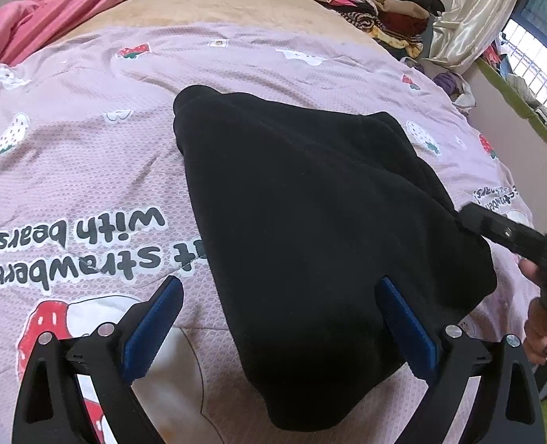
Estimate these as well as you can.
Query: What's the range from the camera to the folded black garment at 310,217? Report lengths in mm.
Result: Somewhere near 134 millimetres.
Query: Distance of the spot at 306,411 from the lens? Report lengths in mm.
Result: 97 millimetres.
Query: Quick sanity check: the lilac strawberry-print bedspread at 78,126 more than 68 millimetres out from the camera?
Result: yes
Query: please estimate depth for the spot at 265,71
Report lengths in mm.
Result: Looks like 302 millimetres.
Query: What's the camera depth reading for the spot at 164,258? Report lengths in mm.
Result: I'd say 152 millimetres.
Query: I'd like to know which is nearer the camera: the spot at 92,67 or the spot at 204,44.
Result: The nearer one is the spot at 92,67.
